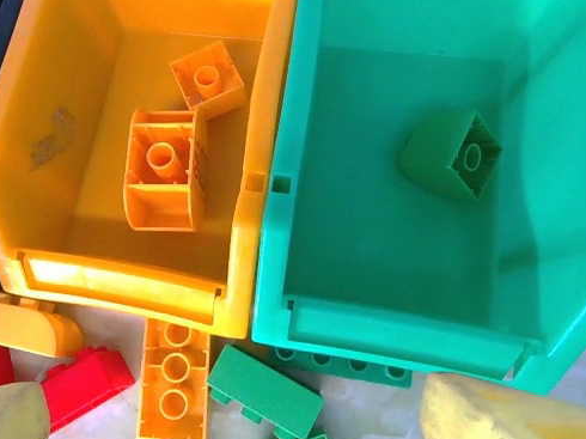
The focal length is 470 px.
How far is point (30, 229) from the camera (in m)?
0.222
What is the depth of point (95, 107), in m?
0.263
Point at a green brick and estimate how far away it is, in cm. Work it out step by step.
Position in the image: (270, 396)
Endpoints: (213, 368), (312, 424)
Size in the image = √((312 − 213)² + (424 − 368)²) = 114 px
Real size ≈ 4.7 cm
Distance from the camera = focal length × real size / size in the image = 470 × 4.7 / 114 = 19.4 cm
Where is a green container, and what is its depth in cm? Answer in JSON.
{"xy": [384, 270], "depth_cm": 23.1}
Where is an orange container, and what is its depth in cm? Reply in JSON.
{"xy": [121, 2], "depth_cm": 26.0}
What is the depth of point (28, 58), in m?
0.202
